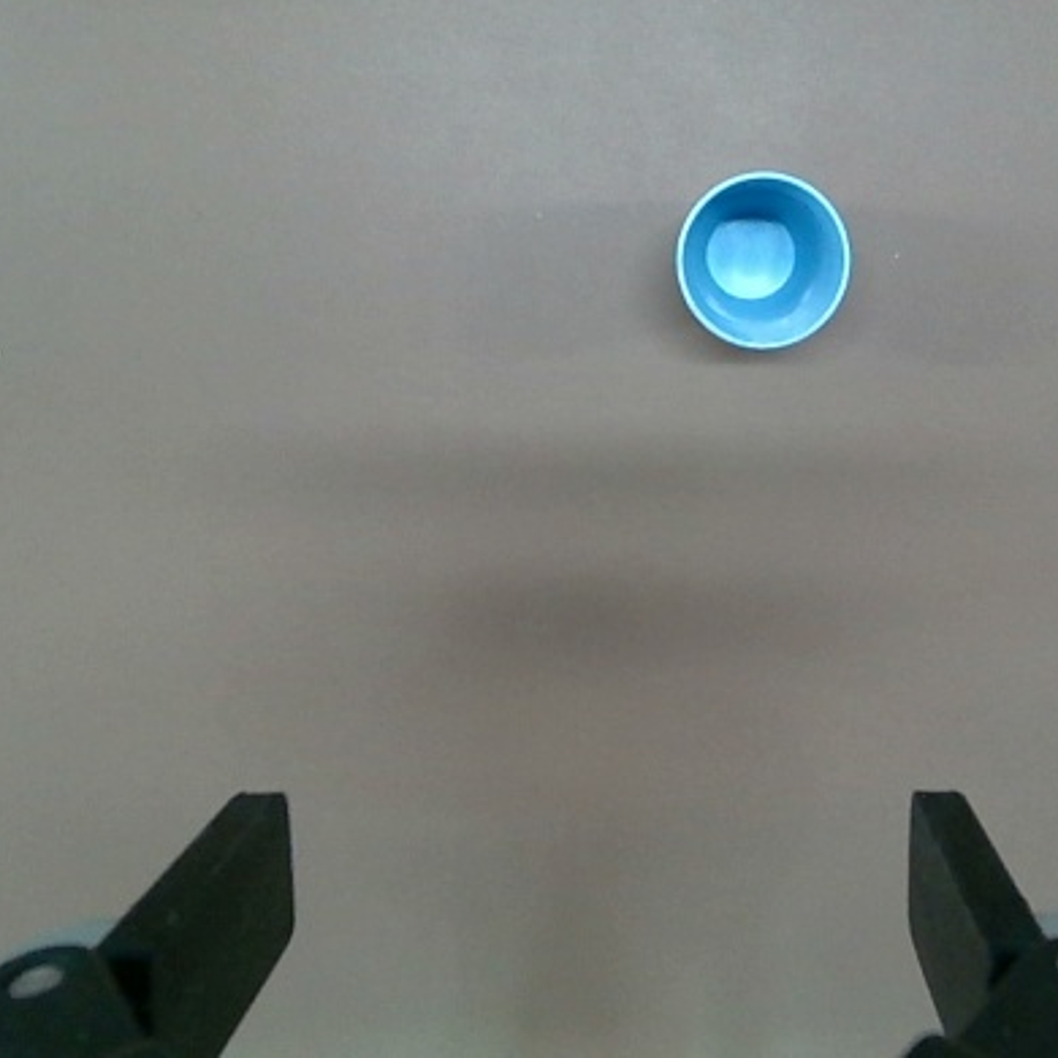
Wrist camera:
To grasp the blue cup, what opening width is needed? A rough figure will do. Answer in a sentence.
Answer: For the blue cup, the width is 9 centimeters.
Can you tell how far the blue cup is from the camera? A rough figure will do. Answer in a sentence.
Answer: The blue cup has a depth from the camera of 59 centimeters.
